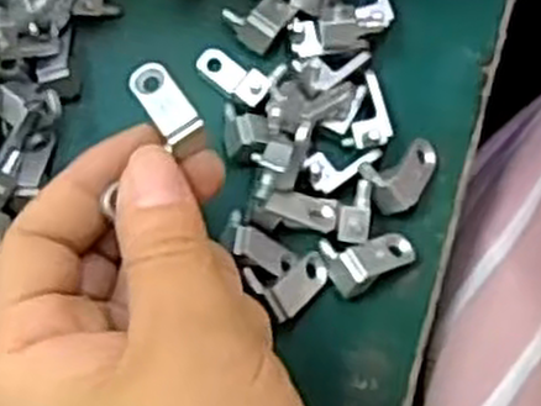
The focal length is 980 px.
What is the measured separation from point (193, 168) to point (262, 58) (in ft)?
0.196

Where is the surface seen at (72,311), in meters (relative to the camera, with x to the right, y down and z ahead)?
(-0.044, 0.024, 0.217)

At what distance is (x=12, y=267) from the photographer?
0.714ft

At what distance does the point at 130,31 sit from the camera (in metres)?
0.289

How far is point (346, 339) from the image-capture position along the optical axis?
279 millimetres

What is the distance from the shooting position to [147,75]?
0.790ft

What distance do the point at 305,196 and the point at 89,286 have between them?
0.228ft

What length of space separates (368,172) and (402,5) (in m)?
0.057

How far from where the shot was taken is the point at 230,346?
7.95 inches

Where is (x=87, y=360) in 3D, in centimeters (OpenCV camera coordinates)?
(-3.8, 3.3, 20.4)

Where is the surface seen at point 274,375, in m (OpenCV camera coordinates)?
(0.000, 0.035, 0.206)

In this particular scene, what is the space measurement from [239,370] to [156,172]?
0.177 ft

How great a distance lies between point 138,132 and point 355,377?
9.4cm

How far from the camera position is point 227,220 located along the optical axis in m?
0.279

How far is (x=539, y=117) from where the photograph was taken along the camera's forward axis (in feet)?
1.170

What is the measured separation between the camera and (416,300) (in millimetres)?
285

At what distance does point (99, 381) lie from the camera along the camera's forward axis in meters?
0.200

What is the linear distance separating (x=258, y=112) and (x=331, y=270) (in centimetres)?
4.9
